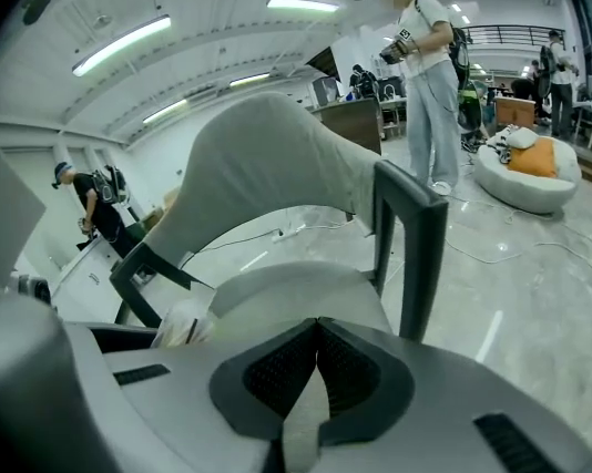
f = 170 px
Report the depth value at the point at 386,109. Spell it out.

two hundred eighty-nine centimetres

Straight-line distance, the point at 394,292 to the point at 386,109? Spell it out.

four hundred thirteen centimetres

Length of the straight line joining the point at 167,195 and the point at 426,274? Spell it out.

four hundred forty-eight centimetres

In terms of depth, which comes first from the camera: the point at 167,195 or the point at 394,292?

the point at 394,292

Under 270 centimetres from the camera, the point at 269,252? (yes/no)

yes

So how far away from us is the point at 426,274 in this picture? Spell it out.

ten centimetres

